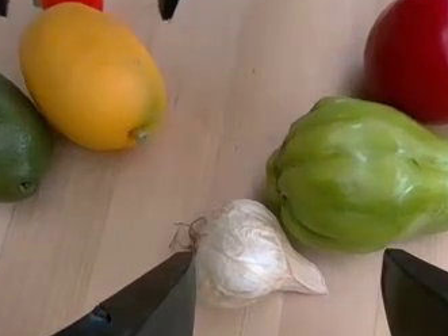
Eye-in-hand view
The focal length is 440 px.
### Would a person facing the camera see the white garlic bulb @ (244, 251) to the left of the red pepper @ (440, 48)?
no

### In the camera view, does sliding the red pepper @ (440, 48) away from the white garlic bulb @ (244, 251) mean moving it left or right?
right

### Reading the picture as a north-up map, is the red pepper @ (440, 48) further south than the white garlic bulb @ (244, 251)?
no

### Suppose the gripper picks items starting from the bottom of the frame and working up. Which of the white garlic bulb @ (244, 251) or the red pepper @ (440, 48) does it pick second?
the red pepper

